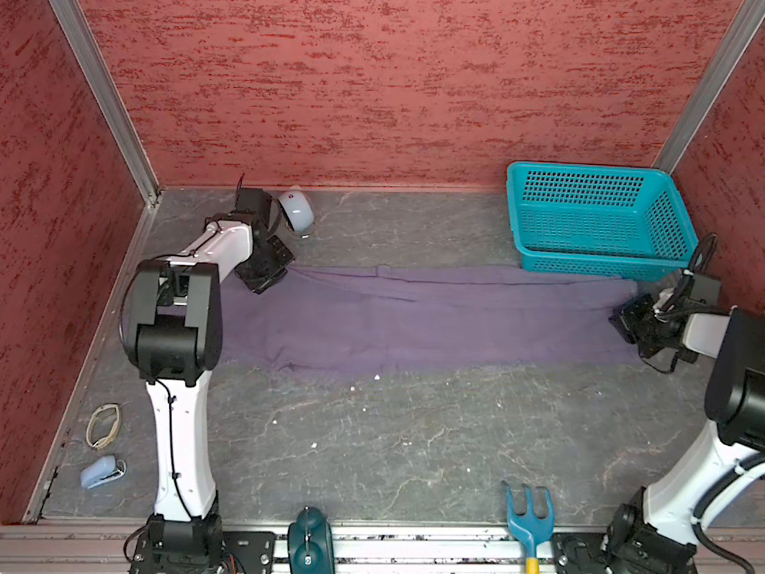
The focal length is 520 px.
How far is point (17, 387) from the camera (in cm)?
81.6
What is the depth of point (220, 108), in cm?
109.4
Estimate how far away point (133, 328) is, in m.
0.59
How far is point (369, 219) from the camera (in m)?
1.19
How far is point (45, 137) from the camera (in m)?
0.89
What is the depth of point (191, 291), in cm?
59.9
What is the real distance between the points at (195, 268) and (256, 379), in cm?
39.5
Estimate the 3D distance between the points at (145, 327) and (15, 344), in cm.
36.6
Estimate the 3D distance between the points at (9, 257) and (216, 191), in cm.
49.4
